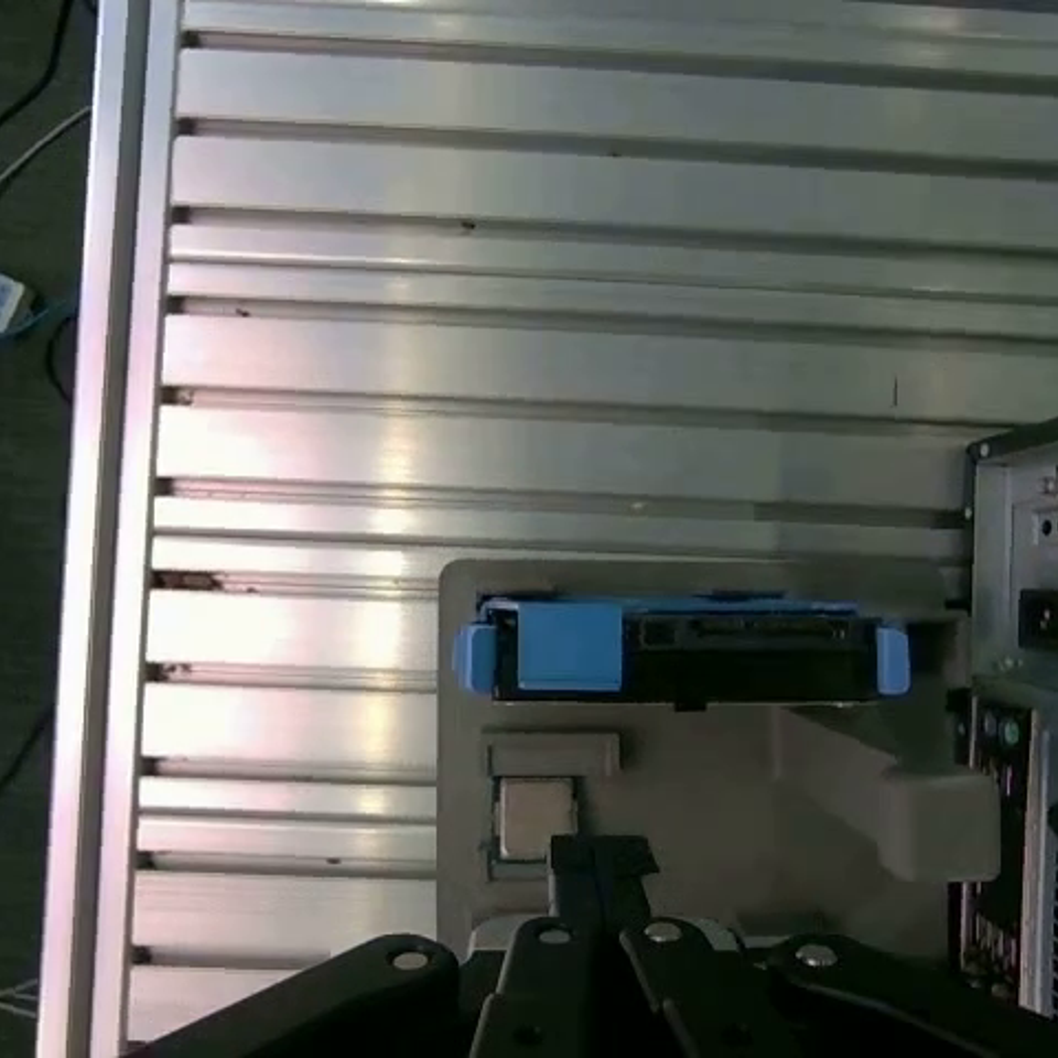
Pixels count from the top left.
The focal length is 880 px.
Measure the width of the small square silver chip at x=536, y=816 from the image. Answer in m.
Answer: 0.033 m
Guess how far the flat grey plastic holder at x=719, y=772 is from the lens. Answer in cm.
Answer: 37.0 cm
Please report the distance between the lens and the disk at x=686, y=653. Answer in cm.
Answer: 22.4 cm
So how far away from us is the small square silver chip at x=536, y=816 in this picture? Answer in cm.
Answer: 35.8 cm
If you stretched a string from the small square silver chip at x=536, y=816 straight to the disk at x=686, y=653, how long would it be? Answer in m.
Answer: 0.163 m
